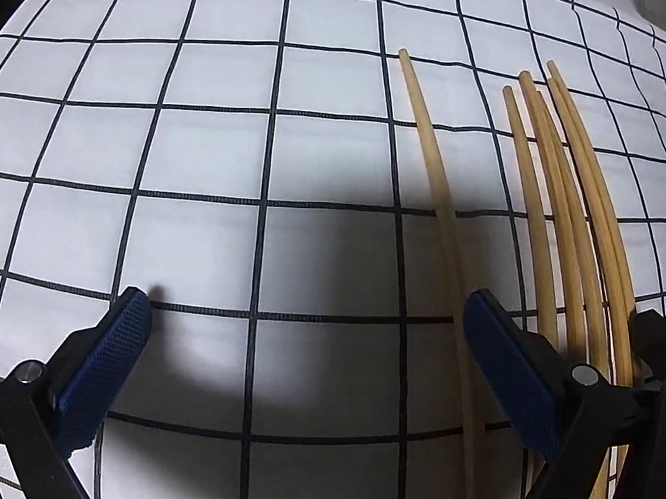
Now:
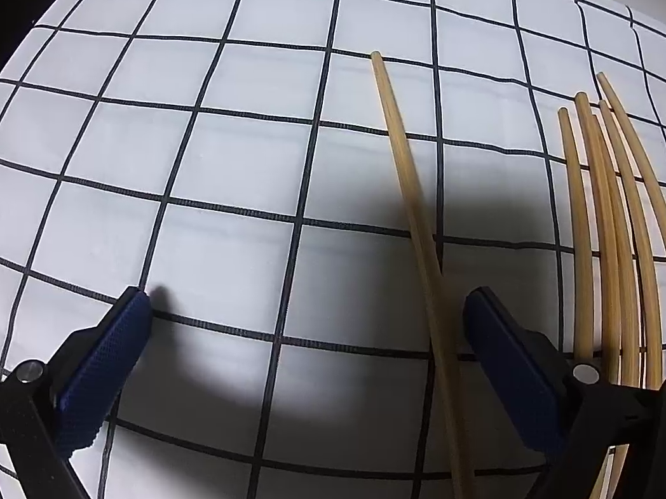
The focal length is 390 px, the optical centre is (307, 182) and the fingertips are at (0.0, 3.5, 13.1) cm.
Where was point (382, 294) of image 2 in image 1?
[348, 265]
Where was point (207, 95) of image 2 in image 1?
[168, 92]
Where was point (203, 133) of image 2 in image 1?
[167, 127]
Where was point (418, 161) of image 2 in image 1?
[372, 141]
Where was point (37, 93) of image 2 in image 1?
[4, 100]
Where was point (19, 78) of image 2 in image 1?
out of view
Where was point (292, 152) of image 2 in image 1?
[252, 140]
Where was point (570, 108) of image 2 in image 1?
[515, 86]
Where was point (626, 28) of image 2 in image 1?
[568, 11]
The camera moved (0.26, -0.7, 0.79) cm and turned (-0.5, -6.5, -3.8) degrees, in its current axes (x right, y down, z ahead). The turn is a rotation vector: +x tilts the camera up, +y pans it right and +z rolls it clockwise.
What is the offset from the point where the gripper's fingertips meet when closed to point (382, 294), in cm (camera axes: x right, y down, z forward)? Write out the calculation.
In image 1: (348, 265)
Lens distortion: too large to triangulate
Depth ≈ 11.5 cm
Right of the camera ≈ 2.3 cm
Down from the camera ≈ 3.5 cm
Offset = (right, down, depth) - fingertips = (2.3, 3.5, 11.5) - (0.0, 3.5, 13.1) = (2.3, 0.0, -1.6) cm
If I closed now, would that point be between the fingertips? maybe
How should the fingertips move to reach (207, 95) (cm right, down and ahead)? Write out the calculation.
In image 1: (168, 92)
Lens distortion: too large to triangulate
Depth ≈ 15.0 cm
Right of the camera ≈ -4.0 cm
Down from the camera ≈ -3.5 cm
Offset = (right, down, depth) - fingertips = (-4.0, -3.5, 15.0) - (0.0, 3.5, 13.1) = (-4.0, -7.0, 1.9) cm
If I closed now, would that point be between the fingertips? no
